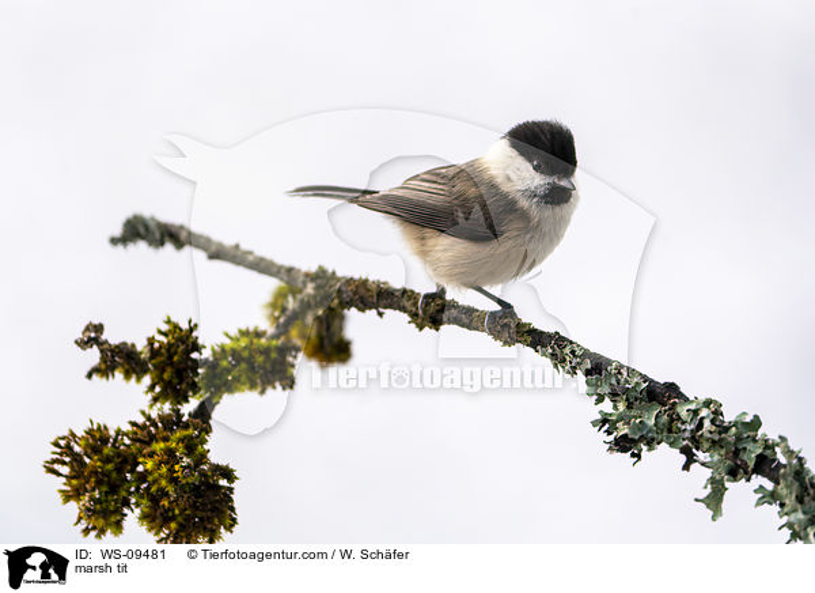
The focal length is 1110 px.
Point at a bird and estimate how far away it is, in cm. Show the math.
Pixel: (482, 210)
Edges: (290, 193), (575, 185)
Size in the image = √((575 − 290)² + (193 − 185)²) = 285 px
Physical size ≈ 10.8 cm
Distance from the camera = focal length × physical size ÷ size in the image = 1110 × 10.8 ÷ 285 = 42.1 cm
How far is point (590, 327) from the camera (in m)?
0.414
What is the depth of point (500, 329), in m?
0.421
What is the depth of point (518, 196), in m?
0.417
